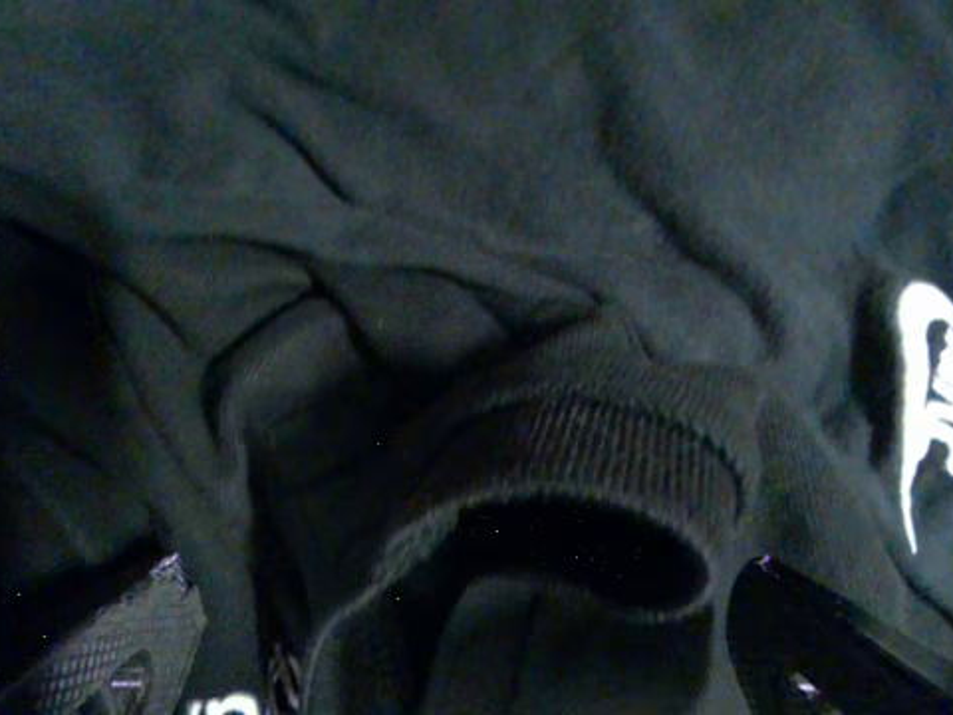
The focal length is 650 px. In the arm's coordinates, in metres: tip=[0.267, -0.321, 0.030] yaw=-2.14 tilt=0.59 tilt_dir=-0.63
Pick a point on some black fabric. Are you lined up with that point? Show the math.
Black fabric: pixel (322, 279)
Going straight down, the gripper lands at: (458, 587)
Offset right in the picture ≈ -0.024 m
Offset up in the picture ≈ 0.051 m
Picture right, in the arm's axes = (cos(yaw), sin(yaw)) = (cos(-2.14), sin(-2.14)) = (-0.539, -0.842)
Picture up, in the arm's axes = (-sin(yaw), cos(yaw)) = (0.842, -0.539)
Move = offset right × picture right + offset up × picture up = -0.024 × (-0.539, -0.842) + 0.051 × (0.842, -0.539) = (0.056, -0.007) m
Goal = tip + move = (0.267, -0.321) + (0.056, -0.007) = (0.323, -0.328) m
Length of the move = √(0.056² + (-0.007)²) = 0.056 m
Lined up (within 0.02 m)? 0.056 ≥ 0.02, so no
